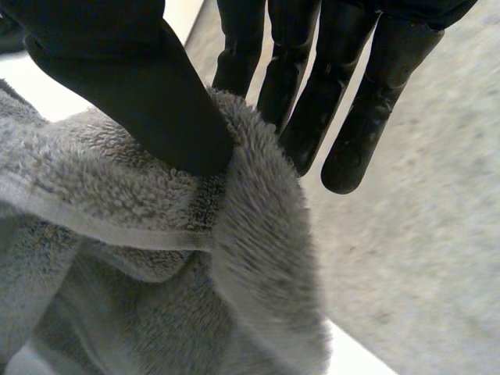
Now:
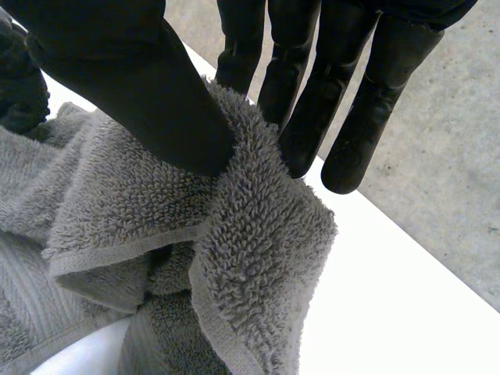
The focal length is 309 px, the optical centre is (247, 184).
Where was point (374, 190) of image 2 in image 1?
[374, 340]
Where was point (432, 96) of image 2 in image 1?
[410, 242]
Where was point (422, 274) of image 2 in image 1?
out of view
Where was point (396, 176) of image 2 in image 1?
[394, 325]
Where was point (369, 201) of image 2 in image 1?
[372, 354]
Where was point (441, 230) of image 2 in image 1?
out of view
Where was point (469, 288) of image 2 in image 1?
out of view
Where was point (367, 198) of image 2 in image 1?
[368, 349]
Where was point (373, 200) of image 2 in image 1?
[374, 352]
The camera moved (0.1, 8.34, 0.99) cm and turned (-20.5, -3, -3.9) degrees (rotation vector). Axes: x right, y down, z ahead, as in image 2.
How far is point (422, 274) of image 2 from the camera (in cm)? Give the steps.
Match in image 1: out of view, so can't triangulate
Depth by eye ≈ 53.1 cm
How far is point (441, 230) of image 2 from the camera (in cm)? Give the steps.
Match in image 1: out of view, so can't triangulate
Depth by eye ≈ 57.9 cm
